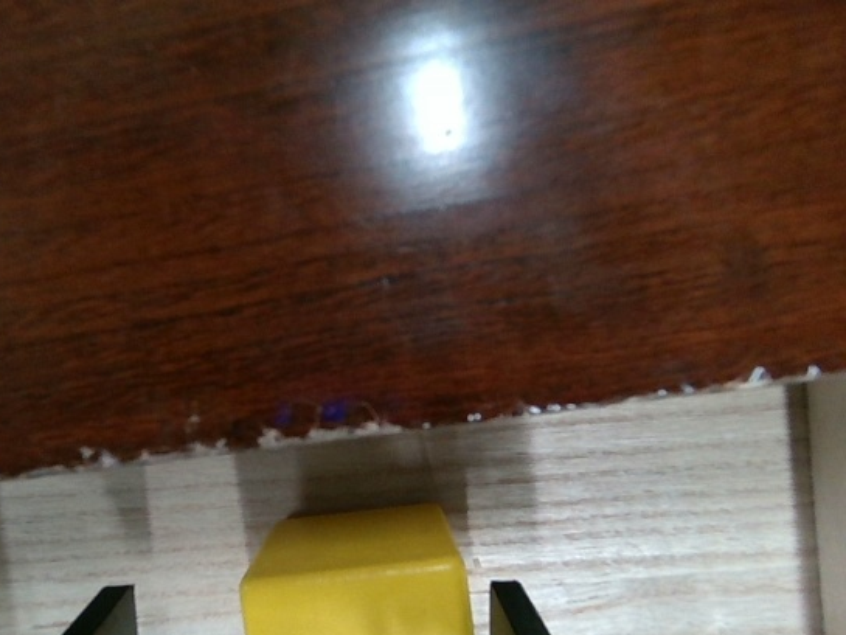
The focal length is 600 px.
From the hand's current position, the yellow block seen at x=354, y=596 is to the right.
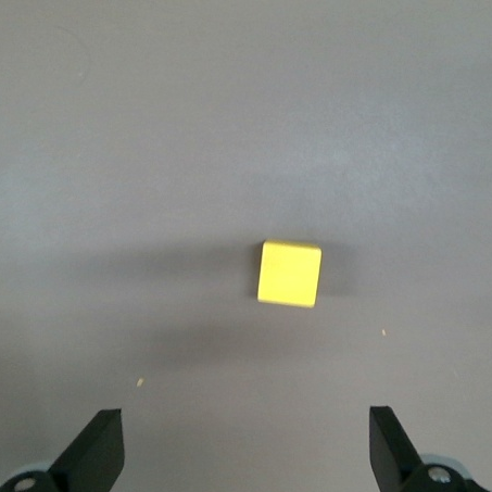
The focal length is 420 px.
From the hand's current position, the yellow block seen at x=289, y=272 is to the right.
